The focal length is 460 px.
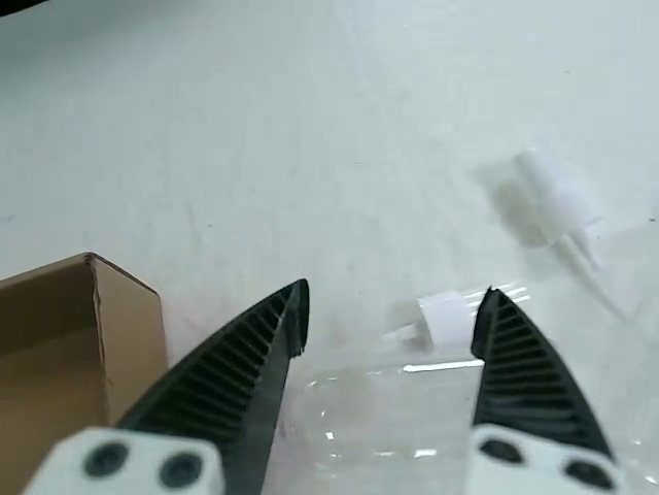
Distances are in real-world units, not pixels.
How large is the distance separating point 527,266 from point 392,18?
0.587 feet

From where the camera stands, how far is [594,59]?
0.25 metres

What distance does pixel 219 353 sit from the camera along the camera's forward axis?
0.10 metres

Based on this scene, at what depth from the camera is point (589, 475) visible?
0.234ft

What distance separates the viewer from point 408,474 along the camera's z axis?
17.8 cm

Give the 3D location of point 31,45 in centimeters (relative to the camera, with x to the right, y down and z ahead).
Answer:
(-22.3, -14.7, 33.6)

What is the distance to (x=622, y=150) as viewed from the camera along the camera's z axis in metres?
0.23

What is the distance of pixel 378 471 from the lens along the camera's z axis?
0.18m

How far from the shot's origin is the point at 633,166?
0.22 m

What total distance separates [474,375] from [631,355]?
0.06 m

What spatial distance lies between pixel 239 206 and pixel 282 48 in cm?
11.4

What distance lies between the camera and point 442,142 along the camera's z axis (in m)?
0.24

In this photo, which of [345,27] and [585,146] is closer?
[585,146]

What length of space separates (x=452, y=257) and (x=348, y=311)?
0.178 feet

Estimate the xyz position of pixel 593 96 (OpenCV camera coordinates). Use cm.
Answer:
(13.3, -7.9, 24.2)

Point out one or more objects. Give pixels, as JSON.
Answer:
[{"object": "clear bottle", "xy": [396, 411]}]

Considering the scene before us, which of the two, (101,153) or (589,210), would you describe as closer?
(589,210)
